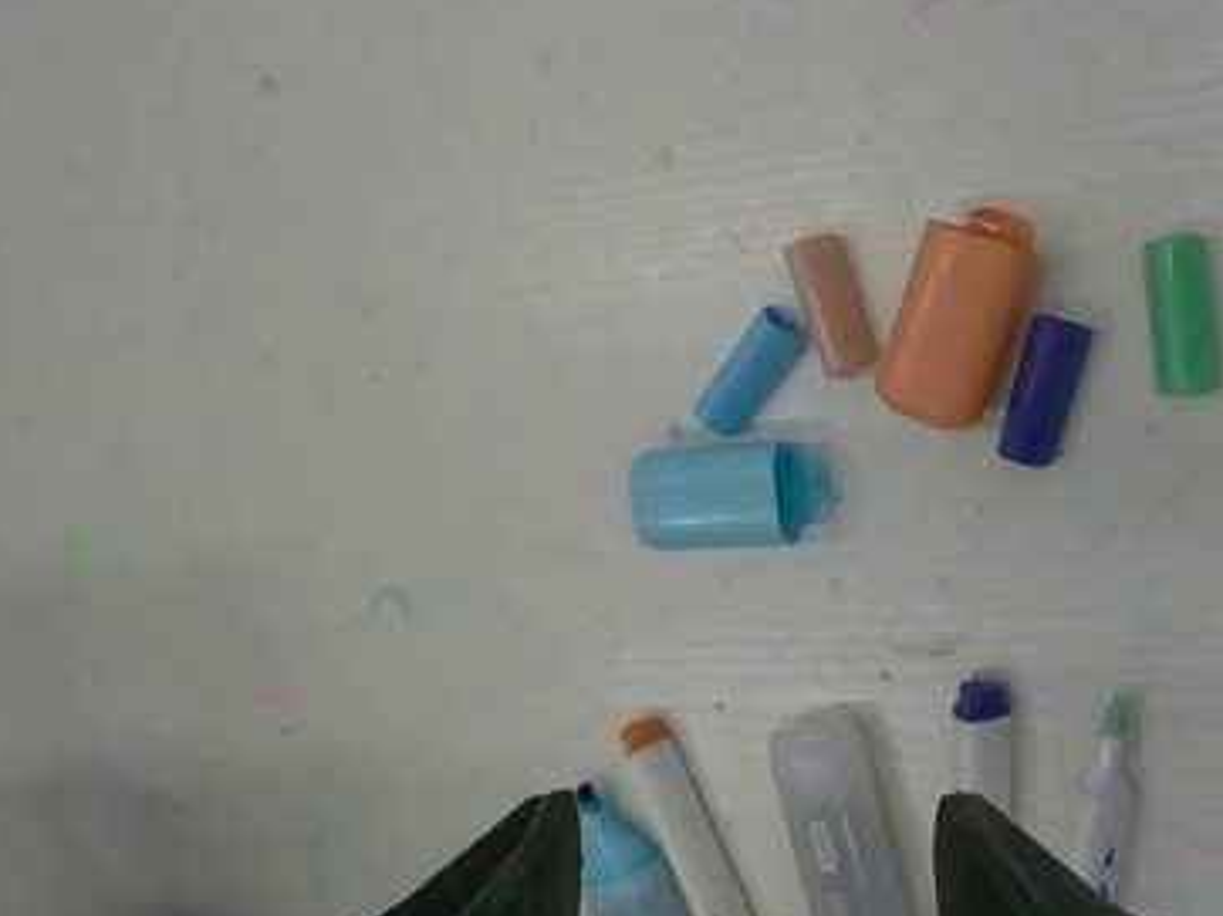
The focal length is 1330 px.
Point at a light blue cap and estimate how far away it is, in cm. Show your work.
Position in the image: (758, 491)
Opposite edges: (633, 499), (832, 492)
Span in pixels = sqrt((832 - 633)^2 + (499 - 492)^2) = 199 px
True span ≈ 4.6 cm
Distance = focal length * true span / span in pixels = 1330 * 4.6 / 199 = 30.7 cm
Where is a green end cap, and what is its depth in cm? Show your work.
Position in the image: (1180, 261)
Opposite edges: (1175, 238), (1192, 393)
Span in pixels = sqrt((1192 - 1175)^2 + (393 - 238)^2) = 156 px
True span ≈ 3.0 cm
Distance = focal length * true span / span in pixels = 1330 * 3.0 / 156 = 25.6 cm
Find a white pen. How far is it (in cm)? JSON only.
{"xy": [1113, 796], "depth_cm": 27.9}
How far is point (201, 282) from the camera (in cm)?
39.0
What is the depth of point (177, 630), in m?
0.420
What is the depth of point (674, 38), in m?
0.306
